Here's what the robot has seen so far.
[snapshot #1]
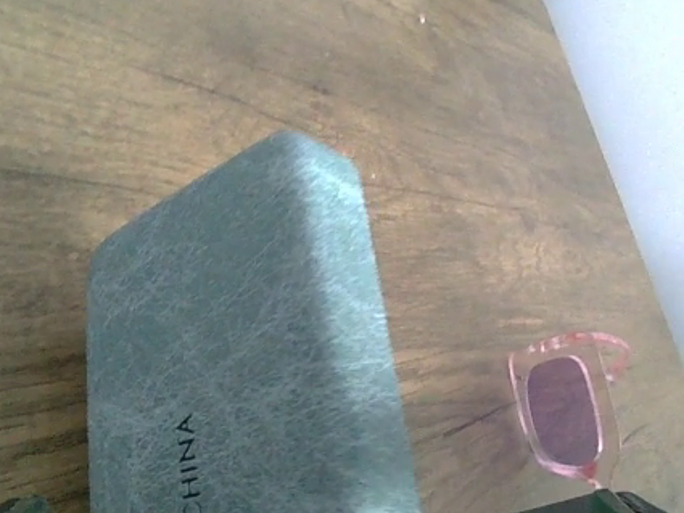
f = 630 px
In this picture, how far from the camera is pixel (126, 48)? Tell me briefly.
20.3 cm or so.
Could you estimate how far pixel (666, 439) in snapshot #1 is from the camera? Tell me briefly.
47.1 cm from the camera.
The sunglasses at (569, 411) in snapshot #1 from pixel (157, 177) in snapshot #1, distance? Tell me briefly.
Around 21.5 cm.
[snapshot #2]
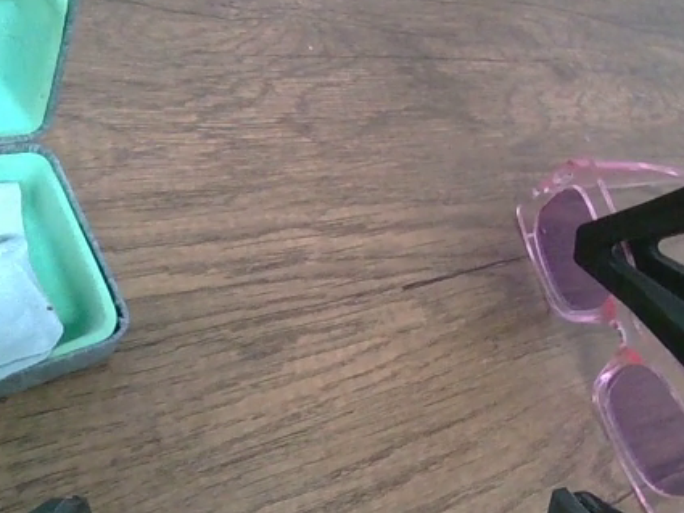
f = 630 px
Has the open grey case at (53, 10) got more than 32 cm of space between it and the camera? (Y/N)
N
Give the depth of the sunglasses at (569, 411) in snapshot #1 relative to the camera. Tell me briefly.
Approximately 29.5 cm.
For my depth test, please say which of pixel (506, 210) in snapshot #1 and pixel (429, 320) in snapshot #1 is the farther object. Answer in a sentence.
I'd go with pixel (506, 210) in snapshot #1.
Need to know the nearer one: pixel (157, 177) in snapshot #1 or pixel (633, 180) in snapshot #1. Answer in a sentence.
The closer one is pixel (157, 177) in snapshot #1.
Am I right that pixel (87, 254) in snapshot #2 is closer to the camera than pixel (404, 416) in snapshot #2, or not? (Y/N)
Y
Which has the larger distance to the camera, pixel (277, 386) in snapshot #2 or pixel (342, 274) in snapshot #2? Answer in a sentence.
Pixel (342, 274) in snapshot #2, it's more distant.
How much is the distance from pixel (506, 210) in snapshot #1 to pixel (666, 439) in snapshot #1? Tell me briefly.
About 23.4 cm.
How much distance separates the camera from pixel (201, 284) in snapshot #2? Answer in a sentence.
That's 20.5 cm.
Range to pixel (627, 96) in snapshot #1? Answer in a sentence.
I'd say 66.0 cm.
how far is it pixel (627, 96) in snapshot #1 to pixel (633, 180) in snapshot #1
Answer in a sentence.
My estimate is 8.6 cm.
